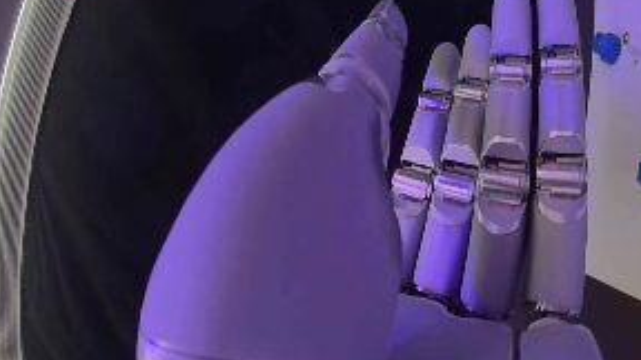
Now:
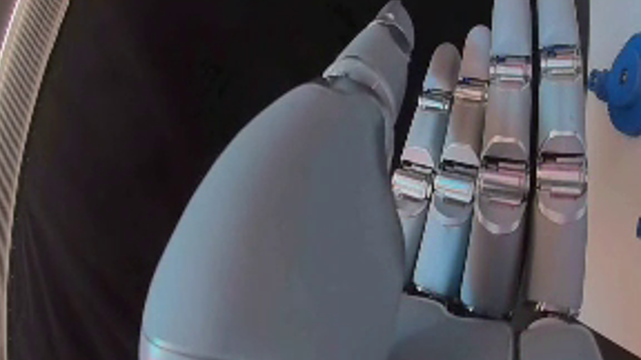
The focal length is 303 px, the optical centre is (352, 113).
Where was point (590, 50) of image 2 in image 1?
[595, 14]
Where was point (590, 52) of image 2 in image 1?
[595, 16]
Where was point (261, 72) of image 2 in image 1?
[275, 43]
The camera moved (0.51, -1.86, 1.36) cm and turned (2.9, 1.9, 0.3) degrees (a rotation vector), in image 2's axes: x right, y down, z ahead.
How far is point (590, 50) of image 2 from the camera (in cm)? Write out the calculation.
In image 1: (595, 14)
Lens distortion: too large to triangulate
Depth by eye ≈ 23.5 cm
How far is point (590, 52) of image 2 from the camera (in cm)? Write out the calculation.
In image 1: (595, 16)
Lens distortion: too large to triangulate
Depth by eye ≈ 23.4 cm
